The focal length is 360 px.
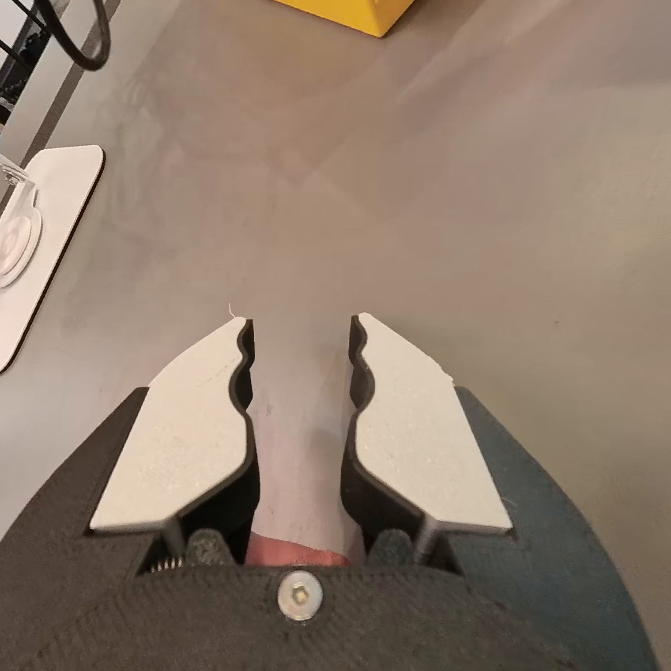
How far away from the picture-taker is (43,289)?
28.0 centimetres

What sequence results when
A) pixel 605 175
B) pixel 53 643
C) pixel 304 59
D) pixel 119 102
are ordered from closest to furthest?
1. pixel 53 643
2. pixel 605 175
3. pixel 304 59
4. pixel 119 102

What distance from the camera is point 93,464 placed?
0.217 ft

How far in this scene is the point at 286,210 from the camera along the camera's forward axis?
0.196 metres

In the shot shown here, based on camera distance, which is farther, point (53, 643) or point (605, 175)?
point (605, 175)

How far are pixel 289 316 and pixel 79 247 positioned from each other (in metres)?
0.228

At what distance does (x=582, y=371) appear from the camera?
0.399 feet

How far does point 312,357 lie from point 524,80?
14.7 centimetres

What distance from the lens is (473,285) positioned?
0.471 feet

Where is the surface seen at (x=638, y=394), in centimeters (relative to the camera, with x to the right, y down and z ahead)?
(8.9, 1.8, 11.4)

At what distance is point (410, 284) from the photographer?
0.505 feet

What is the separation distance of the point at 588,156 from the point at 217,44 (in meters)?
0.282

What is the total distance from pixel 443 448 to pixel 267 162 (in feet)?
0.651

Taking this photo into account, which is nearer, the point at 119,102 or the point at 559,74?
the point at 559,74

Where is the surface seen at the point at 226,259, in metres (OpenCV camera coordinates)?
(-0.065, -0.044, 0.204)

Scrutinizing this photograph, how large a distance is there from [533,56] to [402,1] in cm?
7.4

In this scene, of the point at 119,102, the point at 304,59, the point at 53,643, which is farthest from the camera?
the point at 119,102

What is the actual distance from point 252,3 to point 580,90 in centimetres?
25.5

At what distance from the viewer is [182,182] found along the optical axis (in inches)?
9.66

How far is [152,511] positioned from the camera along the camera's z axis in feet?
0.194

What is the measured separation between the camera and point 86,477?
2.50 inches

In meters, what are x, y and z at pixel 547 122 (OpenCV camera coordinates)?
(0.082, -0.084, 0.153)

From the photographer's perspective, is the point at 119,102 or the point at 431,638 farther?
the point at 119,102
